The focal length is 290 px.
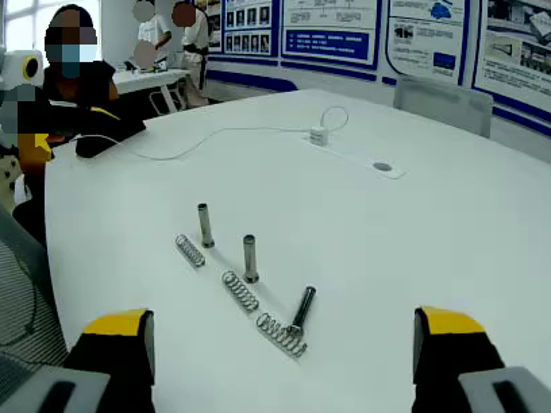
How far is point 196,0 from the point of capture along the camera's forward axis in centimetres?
351.8

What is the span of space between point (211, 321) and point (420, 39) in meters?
2.30

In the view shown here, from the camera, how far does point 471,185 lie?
0.50 meters

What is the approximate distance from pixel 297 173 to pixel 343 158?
0.13 metres

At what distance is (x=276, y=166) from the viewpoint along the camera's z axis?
55.0 cm

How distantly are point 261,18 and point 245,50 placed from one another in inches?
20.64

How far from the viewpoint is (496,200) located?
444mm

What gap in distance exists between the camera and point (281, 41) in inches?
106.69

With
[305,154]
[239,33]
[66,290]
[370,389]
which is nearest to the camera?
[370,389]

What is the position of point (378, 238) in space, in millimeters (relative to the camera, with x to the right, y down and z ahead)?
(139, 45, 367)

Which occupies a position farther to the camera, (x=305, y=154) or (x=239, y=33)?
(x=239, y=33)

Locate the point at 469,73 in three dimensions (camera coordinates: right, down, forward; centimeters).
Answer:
(140.1, -92.6, 153.5)

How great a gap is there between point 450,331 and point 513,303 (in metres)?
0.29

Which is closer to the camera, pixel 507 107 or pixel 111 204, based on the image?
pixel 111 204

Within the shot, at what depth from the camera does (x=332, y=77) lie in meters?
2.47

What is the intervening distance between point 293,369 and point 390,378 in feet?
0.28

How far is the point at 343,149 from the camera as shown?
2.090 ft

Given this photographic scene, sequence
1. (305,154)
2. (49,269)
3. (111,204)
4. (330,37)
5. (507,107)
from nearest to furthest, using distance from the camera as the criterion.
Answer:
(49,269) → (111,204) → (305,154) → (507,107) → (330,37)

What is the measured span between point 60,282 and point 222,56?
4.01 meters

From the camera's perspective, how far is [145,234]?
0.36 m

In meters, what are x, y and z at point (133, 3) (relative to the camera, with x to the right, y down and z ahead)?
(-2.318, -3.137, 3.234)

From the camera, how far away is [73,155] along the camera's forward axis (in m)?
0.60

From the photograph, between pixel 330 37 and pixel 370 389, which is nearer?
pixel 370 389
